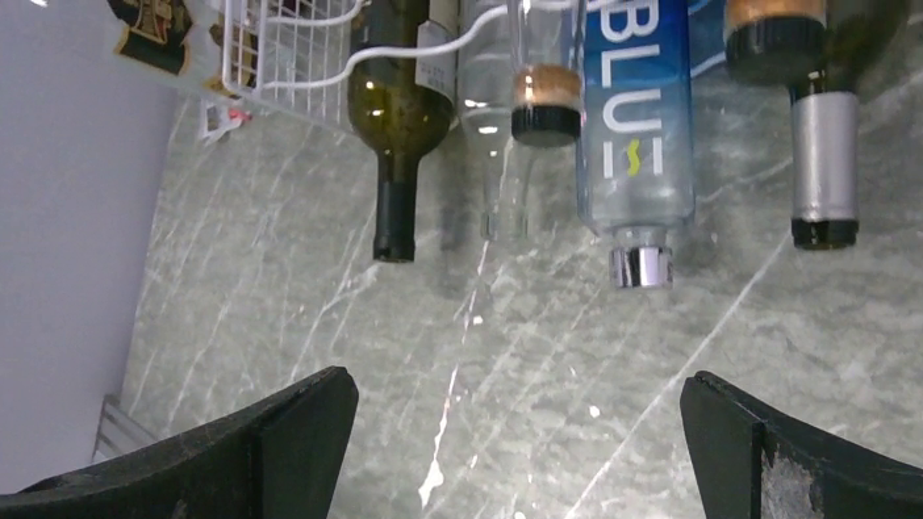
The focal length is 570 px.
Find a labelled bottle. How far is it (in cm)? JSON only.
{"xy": [634, 157], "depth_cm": 28.7}
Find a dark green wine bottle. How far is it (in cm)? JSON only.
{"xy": [399, 88], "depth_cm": 38.1}
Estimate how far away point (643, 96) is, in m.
0.287
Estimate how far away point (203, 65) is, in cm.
47.8
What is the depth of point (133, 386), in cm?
69.0
